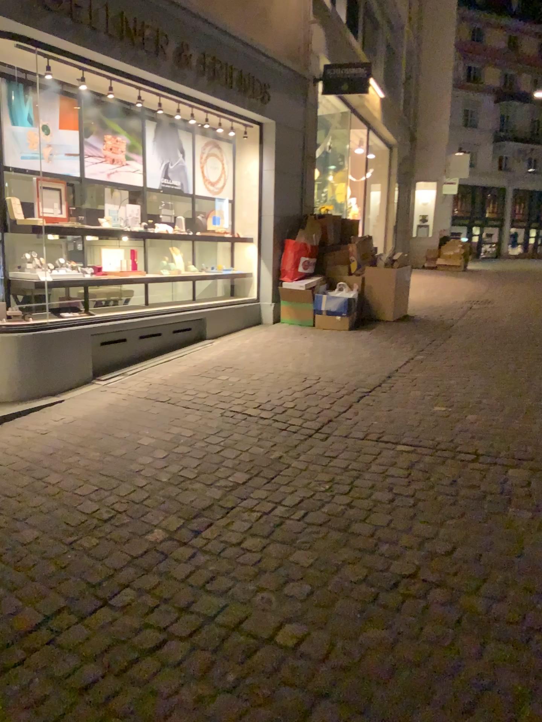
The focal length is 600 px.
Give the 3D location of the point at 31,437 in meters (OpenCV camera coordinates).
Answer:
(-1.45, 0.51, 3.63)

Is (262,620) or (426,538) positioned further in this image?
(426,538)

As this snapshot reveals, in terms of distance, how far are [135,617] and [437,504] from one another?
137cm

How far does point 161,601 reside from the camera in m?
2.16

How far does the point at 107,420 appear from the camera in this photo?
154 inches

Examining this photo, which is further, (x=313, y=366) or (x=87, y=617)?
(x=313, y=366)

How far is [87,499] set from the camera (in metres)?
2.90

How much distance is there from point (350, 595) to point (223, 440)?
1638 mm

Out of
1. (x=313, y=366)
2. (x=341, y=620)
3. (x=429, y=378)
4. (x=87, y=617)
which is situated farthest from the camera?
(x=313, y=366)

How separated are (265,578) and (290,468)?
989mm

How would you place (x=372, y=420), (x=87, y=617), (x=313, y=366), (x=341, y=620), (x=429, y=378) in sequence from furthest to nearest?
(x=313, y=366), (x=429, y=378), (x=372, y=420), (x=87, y=617), (x=341, y=620)

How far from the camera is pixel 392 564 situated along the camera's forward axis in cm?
225

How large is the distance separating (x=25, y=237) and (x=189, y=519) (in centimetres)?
287

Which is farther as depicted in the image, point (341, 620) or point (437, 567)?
point (437, 567)

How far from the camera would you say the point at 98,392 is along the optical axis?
4.45 metres

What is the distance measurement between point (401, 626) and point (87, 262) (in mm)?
3925

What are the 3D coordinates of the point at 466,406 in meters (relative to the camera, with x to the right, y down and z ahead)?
(1.29, 0.35, 3.94)

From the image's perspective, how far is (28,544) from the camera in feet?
8.33

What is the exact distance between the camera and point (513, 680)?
1.65 m

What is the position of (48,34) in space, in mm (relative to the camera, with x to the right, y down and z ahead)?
(-1449, -2087, 3898)

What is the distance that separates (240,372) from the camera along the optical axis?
4863 millimetres

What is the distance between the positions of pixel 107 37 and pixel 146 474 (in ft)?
10.5

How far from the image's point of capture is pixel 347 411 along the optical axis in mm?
3986
